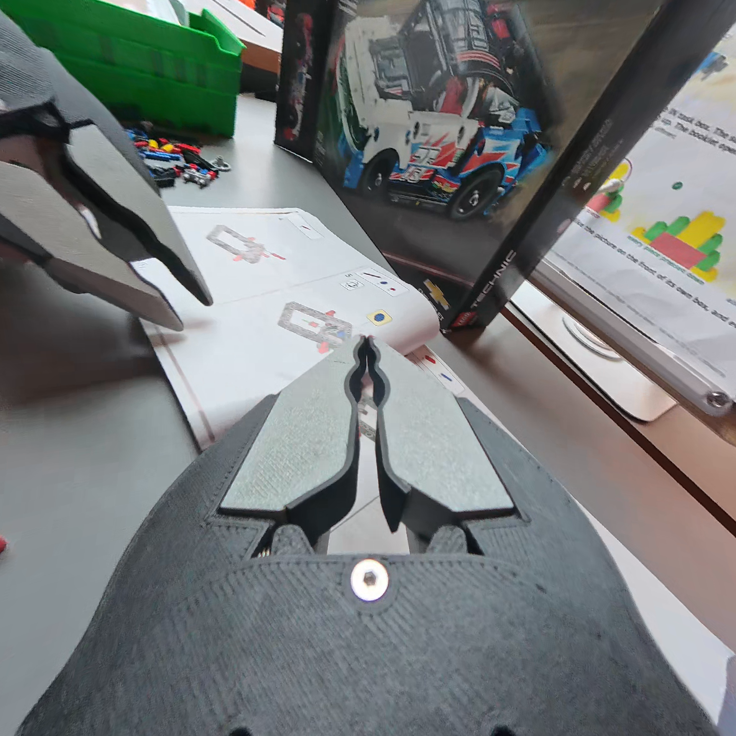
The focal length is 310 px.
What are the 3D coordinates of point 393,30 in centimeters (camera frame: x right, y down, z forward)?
(2.5, -32.6, 29.8)

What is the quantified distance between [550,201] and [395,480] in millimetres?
235

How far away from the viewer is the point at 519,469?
2.88 inches

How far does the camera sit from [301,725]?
0.120 ft

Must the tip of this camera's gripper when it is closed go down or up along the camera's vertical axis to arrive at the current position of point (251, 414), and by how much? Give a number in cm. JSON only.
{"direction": "down", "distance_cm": 2.7}

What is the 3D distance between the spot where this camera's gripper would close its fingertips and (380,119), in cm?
31.6

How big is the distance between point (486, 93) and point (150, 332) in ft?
0.963

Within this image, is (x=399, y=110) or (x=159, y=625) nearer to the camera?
(x=159, y=625)

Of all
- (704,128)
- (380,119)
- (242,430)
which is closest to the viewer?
(242,430)

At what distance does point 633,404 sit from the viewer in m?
0.321

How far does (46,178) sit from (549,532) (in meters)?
0.271

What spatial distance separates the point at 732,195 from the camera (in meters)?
0.240

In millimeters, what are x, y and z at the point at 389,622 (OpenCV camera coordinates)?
(3, 37, 45)

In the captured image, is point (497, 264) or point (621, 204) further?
point (621, 204)

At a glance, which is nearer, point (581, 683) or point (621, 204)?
point (581, 683)

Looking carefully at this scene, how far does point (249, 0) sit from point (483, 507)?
5.197m

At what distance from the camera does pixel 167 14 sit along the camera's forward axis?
43.1 centimetres

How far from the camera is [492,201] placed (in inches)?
9.40

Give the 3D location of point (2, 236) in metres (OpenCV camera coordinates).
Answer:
(-0.154, -0.055, 0.130)

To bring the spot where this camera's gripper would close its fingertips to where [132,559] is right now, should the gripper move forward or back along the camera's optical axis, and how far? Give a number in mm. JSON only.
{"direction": "back", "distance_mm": 97}

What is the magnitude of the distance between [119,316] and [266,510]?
8.33 inches

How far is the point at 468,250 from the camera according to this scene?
0.264 m

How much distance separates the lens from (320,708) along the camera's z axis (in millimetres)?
38

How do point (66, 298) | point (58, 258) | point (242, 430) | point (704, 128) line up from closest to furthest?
point (242, 430)
point (58, 258)
point (66, 298)
point (704, 128)

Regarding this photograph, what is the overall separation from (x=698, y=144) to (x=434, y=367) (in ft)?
0.918

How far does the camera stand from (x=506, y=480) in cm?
7.1

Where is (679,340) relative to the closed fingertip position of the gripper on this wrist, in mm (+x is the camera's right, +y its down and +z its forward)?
(250, -8, 95)
